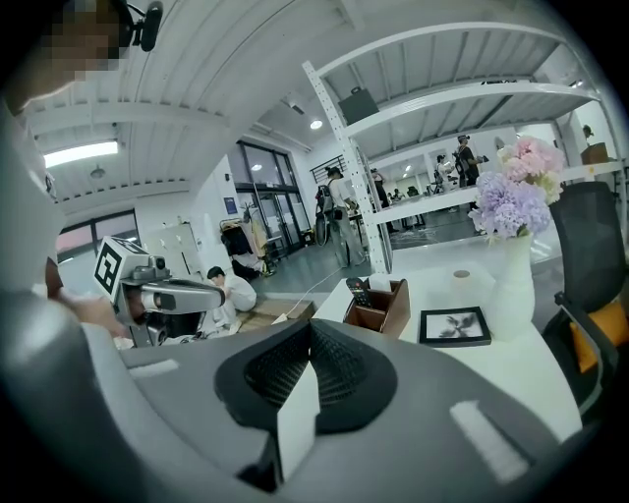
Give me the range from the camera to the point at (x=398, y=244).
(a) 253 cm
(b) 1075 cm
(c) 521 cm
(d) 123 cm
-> a
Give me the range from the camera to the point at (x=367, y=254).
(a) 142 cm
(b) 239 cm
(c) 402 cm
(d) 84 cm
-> b
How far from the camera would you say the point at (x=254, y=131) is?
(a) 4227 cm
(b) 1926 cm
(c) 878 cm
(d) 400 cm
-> d
